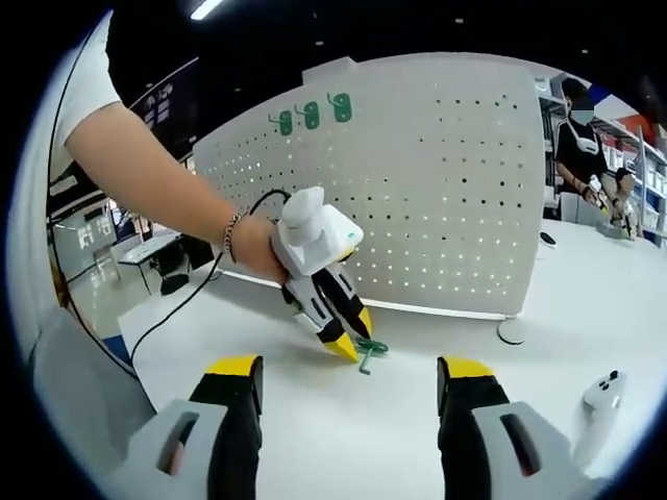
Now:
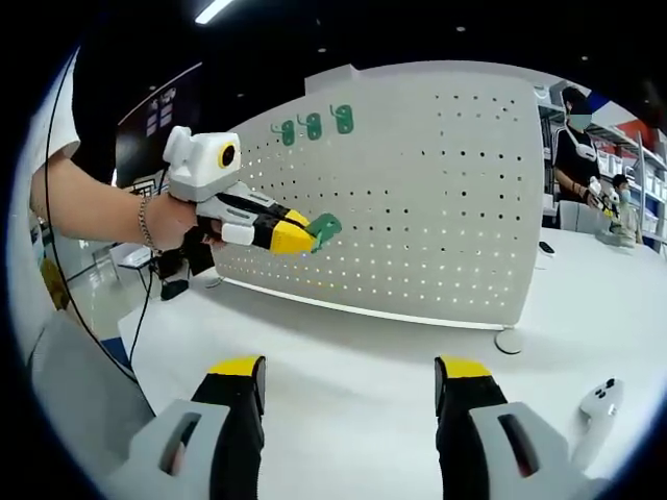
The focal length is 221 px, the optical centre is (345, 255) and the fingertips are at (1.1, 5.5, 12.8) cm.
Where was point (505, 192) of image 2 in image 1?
[506, 179]
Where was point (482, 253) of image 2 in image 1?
[483, 241]
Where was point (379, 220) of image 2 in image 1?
[379, 208]
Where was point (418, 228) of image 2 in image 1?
[418, 216]
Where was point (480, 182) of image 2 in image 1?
[481, 169]
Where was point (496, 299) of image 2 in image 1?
[498, 288]
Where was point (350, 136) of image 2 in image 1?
[348, 125]
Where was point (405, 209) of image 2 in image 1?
[405, 197]
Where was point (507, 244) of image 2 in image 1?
[508, 231]
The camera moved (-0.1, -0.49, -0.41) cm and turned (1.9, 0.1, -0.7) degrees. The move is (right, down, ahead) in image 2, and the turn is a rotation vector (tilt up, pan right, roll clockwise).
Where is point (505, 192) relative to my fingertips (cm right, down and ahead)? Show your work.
In image 1: (506, 179)
Lens distortion: too large to triangulate
Depth by eye ≈ 21.6 cm
Right of the camera ≈ 20.2 cm
Down from the camera ≈ -8.0 cm
Offset = (right, down, depth) - fingertips = (20.2, -8.0, 21.6) - (1.1, 5.5, 12.8) = (19.1, -13.5, 8.8) cm
Between the fingers? no
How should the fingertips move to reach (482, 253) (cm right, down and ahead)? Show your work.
In image 1: (483, 241)
Lens distortion: too large to triangulate
Depth by eye ≈ 25.8 cm
Right of the camera ≈ 18.4 cm
Down from the camera ≈ -0.3 cm
Offset = (right, down, depth) - fingertips = (18.4, -0.3, 25.8) - (1.1, 5.5, 12.8) = (17.3, -5.8, 13.0) cm
Between the fingers? no
